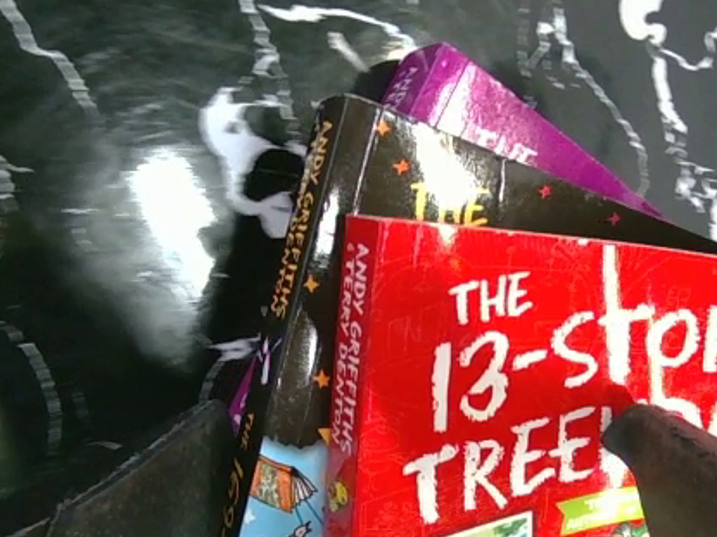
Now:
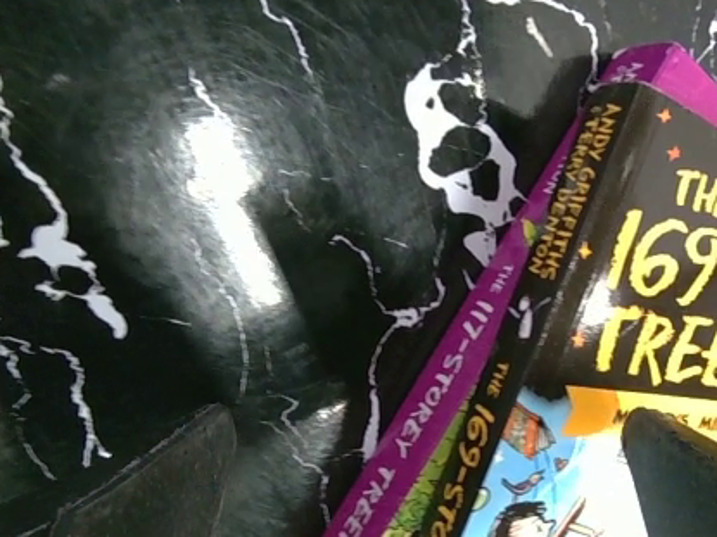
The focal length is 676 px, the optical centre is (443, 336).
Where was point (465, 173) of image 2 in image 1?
[282, 196]
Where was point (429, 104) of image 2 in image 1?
[232, 129]
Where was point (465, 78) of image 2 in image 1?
[269, 99]
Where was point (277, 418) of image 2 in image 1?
hidden
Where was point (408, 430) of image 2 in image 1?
hidden
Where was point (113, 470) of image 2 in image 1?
on the gripper
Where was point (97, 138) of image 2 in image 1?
out of view
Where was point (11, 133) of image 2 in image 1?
out of view
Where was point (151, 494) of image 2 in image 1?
on the gripper
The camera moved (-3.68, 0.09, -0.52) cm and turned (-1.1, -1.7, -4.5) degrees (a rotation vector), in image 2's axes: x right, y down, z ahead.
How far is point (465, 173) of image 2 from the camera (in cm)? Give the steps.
In image 1: (282, 196)
Lens distortion: small
Without the rotation = (282, 196) rotated by (1.1, 1.7, 4.5) degrees = (314, 172)
Parallax in x = 314 - 465 = -151 px
Pixels from centre = 314 - 443 = -129 px
Depth = (focal length * move right - pixels from centre * move ahead) / parallax = (676 * (-3.68) - (-129) * (-0.52)) / (-151) = (-2487.68 - 67.08) / (-151) = -2554.76 / (-151) = 16.9 cm
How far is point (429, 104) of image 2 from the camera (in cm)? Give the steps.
In image 1: (232, 129)
Lens distortion: small
Without the rotation = (232, 129) rotated by (1.1, 1.7, 4.5) degrees = (270, 101)
Parallax in x = 270 - 429 = -159 px
Pixels from centre = 270 - 443 = -173 px
Depth = (focal length * move right - pixels from centre * move ahead) / parallax = (676 * (-3.68) - (-173) * (-0.52)) / (-159) = (-2487.68 - 89.96) / (-159) = -2577.64 / (-159) = 16.2 cm
